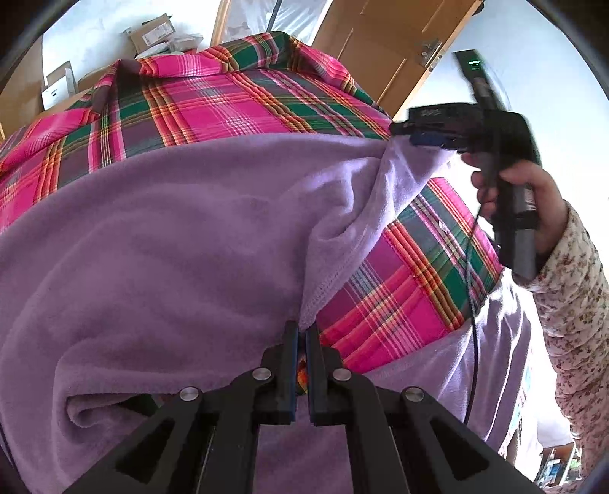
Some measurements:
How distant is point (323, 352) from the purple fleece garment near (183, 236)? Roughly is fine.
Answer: 10 cm
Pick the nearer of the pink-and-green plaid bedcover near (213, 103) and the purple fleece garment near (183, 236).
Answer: The purple fleece garment
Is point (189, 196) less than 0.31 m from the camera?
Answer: Yes
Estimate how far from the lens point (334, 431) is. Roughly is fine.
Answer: 11 cm
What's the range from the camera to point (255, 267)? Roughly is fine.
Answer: 13 cm
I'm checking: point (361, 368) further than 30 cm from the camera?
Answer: No
